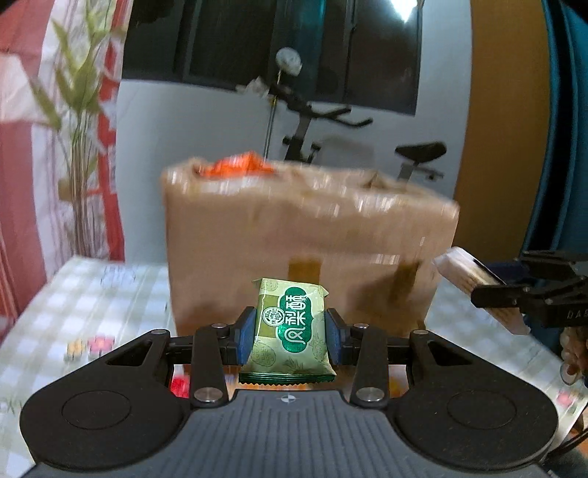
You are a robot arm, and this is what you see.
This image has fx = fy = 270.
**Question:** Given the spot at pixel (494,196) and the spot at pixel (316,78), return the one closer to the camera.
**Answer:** spot at pixel (494,196)

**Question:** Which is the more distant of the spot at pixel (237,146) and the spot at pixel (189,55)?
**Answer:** spot at pixel (237,146)

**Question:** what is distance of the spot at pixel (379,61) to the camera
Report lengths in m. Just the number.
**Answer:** 1.31

